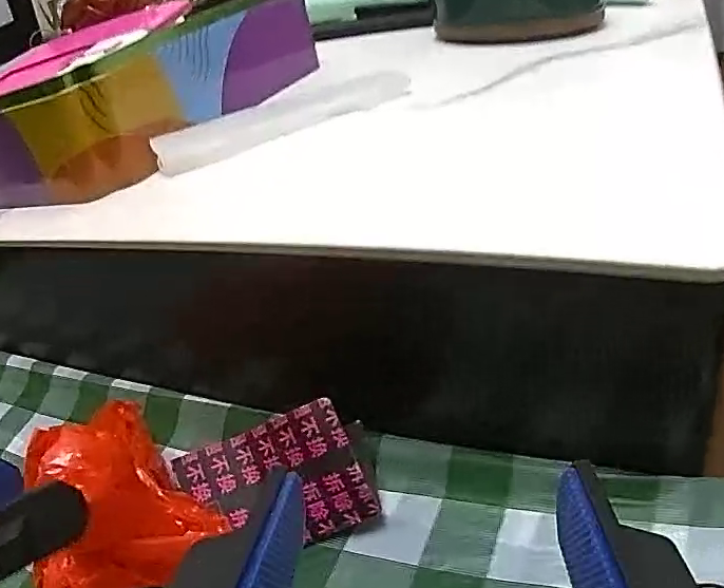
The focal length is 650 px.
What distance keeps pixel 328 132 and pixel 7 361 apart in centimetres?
27.4

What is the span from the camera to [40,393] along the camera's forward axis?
0.375 m

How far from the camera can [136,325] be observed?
318mm

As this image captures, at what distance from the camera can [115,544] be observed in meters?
0.189

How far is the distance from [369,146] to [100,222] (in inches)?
5.54

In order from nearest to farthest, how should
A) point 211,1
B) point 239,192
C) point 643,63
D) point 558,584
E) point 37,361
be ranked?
point 558,584 < point 239,192 < point 643,63 < point 37,361 < point 211,1

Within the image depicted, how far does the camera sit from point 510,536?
0.227 meters

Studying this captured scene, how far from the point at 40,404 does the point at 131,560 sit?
0.217m

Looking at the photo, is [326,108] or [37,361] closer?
[326,108]

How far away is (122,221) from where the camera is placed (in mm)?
303

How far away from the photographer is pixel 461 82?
0.376m

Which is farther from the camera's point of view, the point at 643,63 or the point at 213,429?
the point at 643,63

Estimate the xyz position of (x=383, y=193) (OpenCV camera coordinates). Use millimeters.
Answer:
(8, -40, 258)

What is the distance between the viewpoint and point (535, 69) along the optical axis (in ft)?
1.242

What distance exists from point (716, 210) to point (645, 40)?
0.896 ft

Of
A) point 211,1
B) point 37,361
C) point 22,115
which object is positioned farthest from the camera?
point 211,1

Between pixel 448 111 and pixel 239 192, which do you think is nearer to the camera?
pixel 239 192

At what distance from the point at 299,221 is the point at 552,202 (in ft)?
0.319

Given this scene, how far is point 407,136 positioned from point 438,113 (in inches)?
1.32

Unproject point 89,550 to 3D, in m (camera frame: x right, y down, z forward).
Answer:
(-0.091, 0.082, 0.187)

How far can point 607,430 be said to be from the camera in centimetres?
22.7

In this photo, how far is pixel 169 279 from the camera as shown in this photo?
28.3 centimetres

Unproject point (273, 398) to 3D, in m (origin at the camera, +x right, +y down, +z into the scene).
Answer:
(-0.042, 0.049, 0.301)
